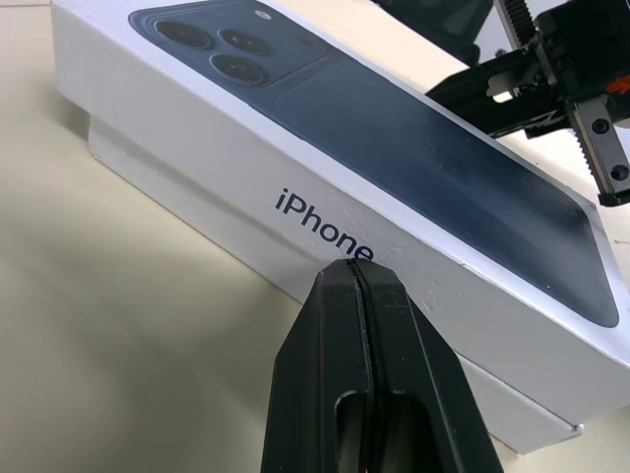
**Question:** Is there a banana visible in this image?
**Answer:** No, there is no banana visible in this image.

**Question:** What depth would a depth sensor at the camera report for the surface at 493,249 (centimeters)?
**Answer:** 9.8 cm

**Question:** Would the white box at 516,419 be more than 20 cm from the camera in this shot?
**Answer:** No

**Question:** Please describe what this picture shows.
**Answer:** The picture shows a white iPhone box with a dark blue phone pictured on its top, resting at an angle on a pale surface, with black gripper fingers in the foreground and another dark mechanical device at the upper right.

**Question:** How far off is the surface at 224,298 from whoever took this picture (centimeters)?
**Answer:** 11.7 cm

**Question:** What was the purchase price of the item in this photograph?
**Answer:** The purchase price cannot be determined from the photograph.

